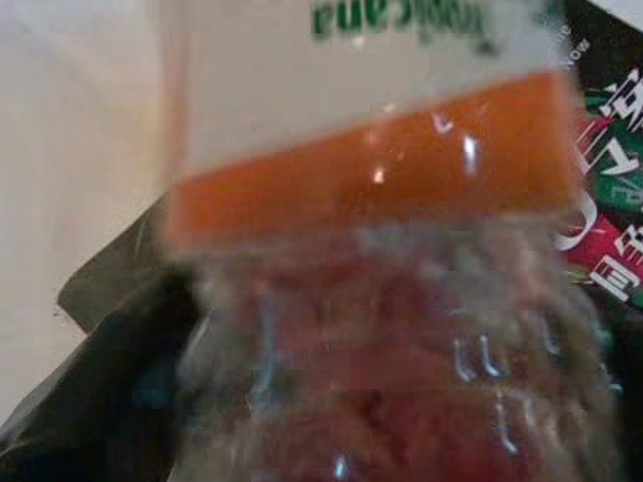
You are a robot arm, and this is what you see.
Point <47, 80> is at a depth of 5.4 inches.
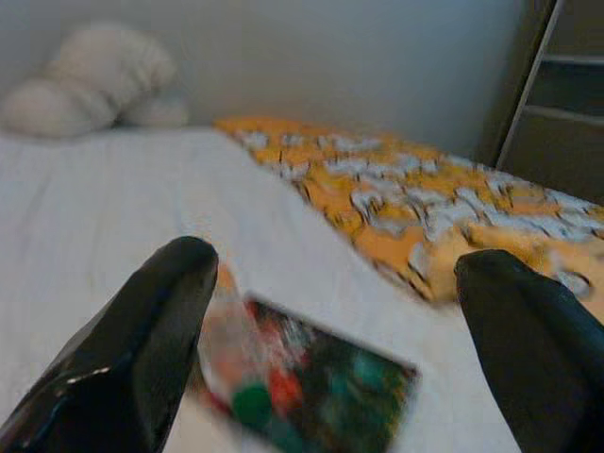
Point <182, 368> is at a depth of 3.2 inches.
